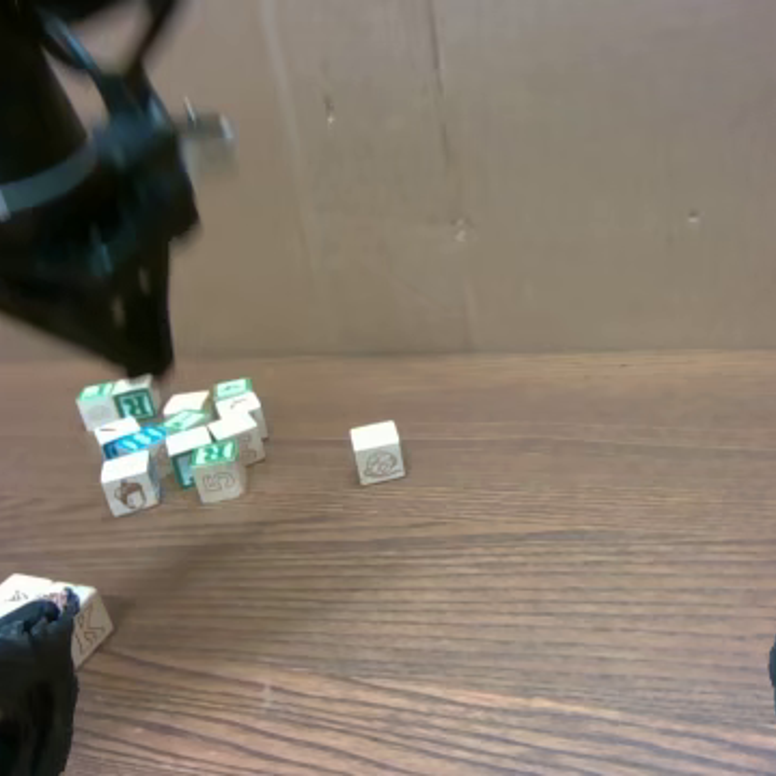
### If the green-lettered cube near (218, 470) slid steadily rightward across the picture while the turtle drawing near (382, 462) stayed put, would their side-to-side gap shrink at first?
yes

### If the green-lettered cube near (218, 470) were shoved sideways into the turtle drawing, which side of the green-lettered cube near (218, 470) would take the hit, left or right, as the camera sees it?
right

